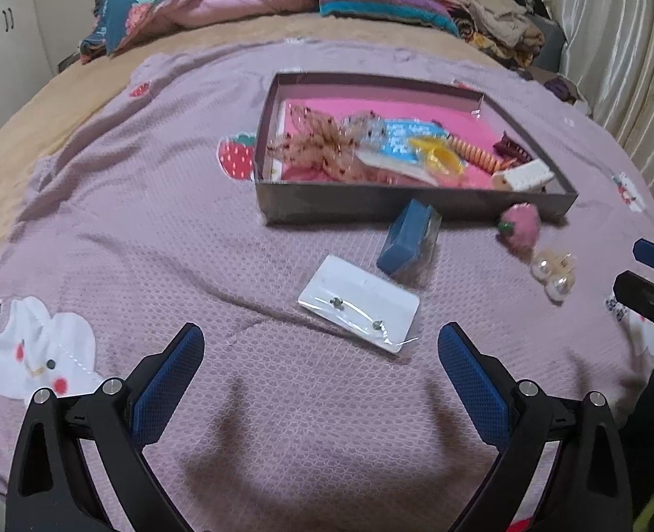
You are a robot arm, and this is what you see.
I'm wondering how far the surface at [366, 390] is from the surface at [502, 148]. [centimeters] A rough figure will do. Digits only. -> 30
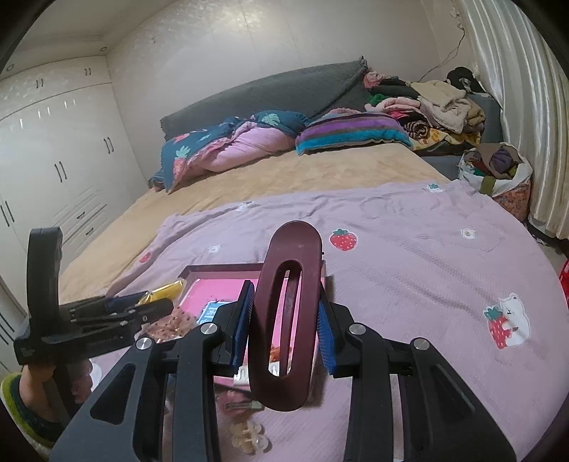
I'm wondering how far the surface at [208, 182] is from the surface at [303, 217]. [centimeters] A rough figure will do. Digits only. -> 83
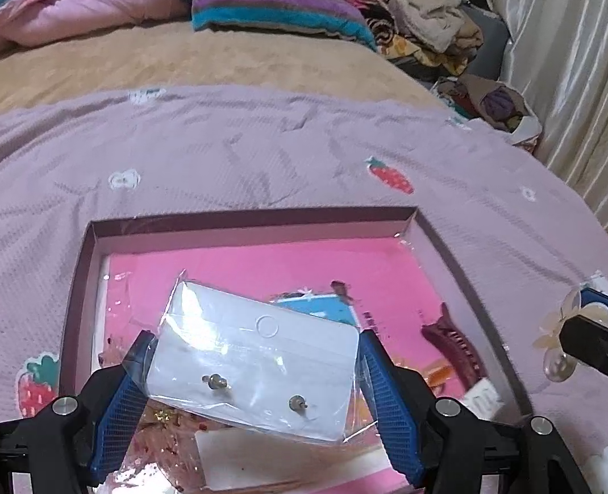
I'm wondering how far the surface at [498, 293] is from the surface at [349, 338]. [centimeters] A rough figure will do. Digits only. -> 28
